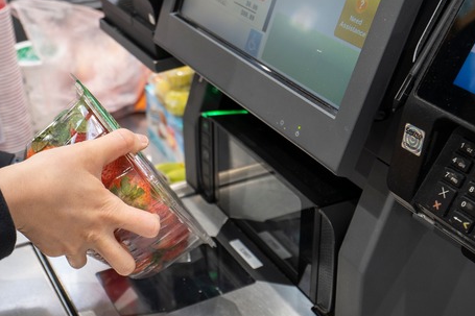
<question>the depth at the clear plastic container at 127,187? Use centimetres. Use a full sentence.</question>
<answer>The camera sees the clear plastic container at 127,187 at a depth of 85.1 cm.</answer>
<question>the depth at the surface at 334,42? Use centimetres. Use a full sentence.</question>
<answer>The camera sees the surface at 334,42 at a depth of 82.2 cm.</answer>
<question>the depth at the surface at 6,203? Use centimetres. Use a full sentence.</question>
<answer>The camera sees the surface at 6,203 at a depth of 79.3 cm.</answer>
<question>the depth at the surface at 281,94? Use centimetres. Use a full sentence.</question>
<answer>The camera sees the surface at 281,94 at a depth of 85.3 cm.</answer>
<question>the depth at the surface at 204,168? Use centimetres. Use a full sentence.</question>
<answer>The camera sees the surface at 204,168 at a depth of 110.0 cm.</answer>
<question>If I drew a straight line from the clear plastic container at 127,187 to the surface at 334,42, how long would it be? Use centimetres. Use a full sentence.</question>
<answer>The straight-line distance between the clear plastic container at 127,187 and the surface at 334,42 is 20.1 cm.</answer>
